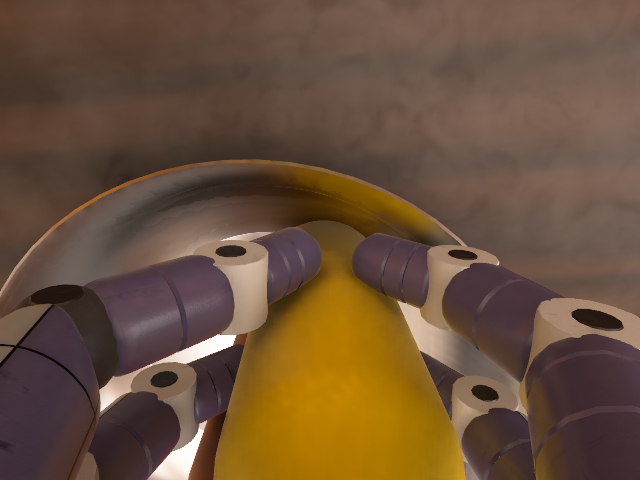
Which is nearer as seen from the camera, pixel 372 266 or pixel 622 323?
pixel 622 323

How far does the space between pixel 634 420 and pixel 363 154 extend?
224mm

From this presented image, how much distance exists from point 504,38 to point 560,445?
0.25 m

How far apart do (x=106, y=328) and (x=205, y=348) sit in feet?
0.70

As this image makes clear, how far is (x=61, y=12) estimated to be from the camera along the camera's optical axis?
251 millimetres

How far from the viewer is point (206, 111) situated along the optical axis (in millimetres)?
269

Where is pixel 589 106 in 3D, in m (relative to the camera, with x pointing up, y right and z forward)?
(0.085, 0.171, 0.271)

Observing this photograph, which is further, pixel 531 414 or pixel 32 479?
pixel 531 414

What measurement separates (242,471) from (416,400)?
4.8cm

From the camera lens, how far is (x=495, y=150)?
278 millimetres

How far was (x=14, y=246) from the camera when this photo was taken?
0.29 meters

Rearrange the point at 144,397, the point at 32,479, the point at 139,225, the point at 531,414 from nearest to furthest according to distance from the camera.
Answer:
the point at 32,479 → the point at 531,414 → the point at 144,397 → the point at 139,225

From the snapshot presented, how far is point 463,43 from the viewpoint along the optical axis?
0.849ft

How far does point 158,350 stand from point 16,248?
0.24 m

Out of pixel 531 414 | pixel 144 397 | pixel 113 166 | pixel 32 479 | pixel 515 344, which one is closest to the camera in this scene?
pixel 32 479

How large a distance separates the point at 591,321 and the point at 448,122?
19.0 centimetres

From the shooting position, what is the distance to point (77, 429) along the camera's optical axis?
80 millimetres

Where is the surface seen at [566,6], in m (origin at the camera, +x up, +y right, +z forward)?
(0.138, 0.146, 0.253)

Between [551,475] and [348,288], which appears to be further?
[348,288]

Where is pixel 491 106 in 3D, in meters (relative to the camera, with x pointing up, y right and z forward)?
(0.084, 0.108, 0.270)

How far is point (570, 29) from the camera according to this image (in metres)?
0.26

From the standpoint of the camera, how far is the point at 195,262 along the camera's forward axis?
136 mm

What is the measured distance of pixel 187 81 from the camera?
0.26m
